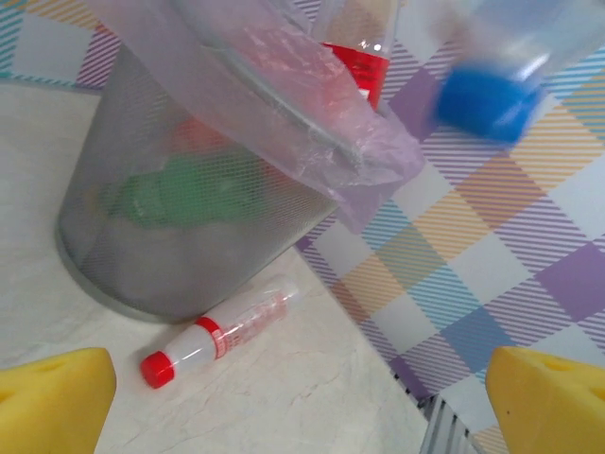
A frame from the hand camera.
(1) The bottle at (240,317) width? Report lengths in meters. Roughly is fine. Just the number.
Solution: 0.04
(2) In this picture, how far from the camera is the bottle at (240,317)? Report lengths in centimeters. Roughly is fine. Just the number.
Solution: 40
